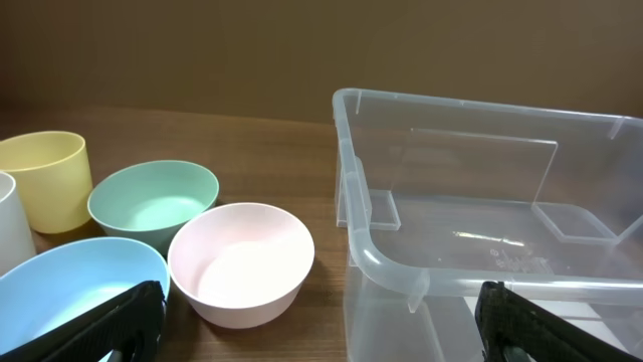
I'm curious how wide the pink bowl near (x=242, y=250) is. Give it in inches. Number only. 4.5
Give me the depth of the light blue bowl near (x=78, y=275). Give it in inches. Number only. 10.3
Quick one: depth of the pink bowl near (x=242, y=250)? Give it in inches. Number only. 12.7
